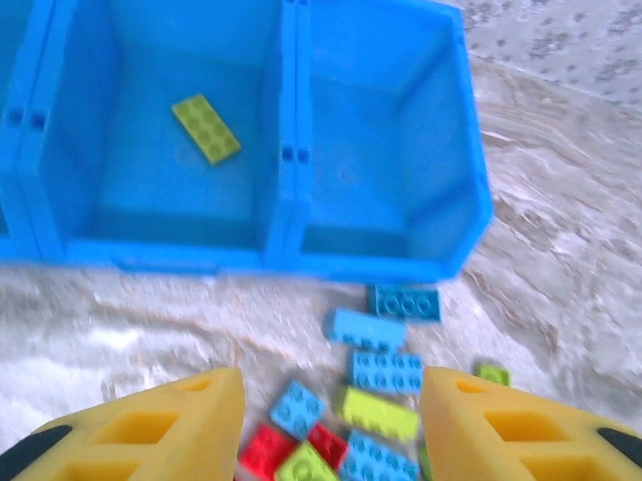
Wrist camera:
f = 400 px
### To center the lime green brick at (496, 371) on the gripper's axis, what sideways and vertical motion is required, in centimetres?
right 15.8; down 20.1

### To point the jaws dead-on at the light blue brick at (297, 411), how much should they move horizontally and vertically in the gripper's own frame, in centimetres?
left 2.5; down 17.6

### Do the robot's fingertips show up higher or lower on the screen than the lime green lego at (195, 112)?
Lower.

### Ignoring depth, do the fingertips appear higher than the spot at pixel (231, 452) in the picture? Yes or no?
Yes.

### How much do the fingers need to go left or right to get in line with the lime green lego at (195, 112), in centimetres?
left 12.3

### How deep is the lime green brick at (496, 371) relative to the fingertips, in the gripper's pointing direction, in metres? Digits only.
0.216

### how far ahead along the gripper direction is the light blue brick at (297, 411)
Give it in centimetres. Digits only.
14.6

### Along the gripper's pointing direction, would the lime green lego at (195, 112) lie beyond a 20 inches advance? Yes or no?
No.

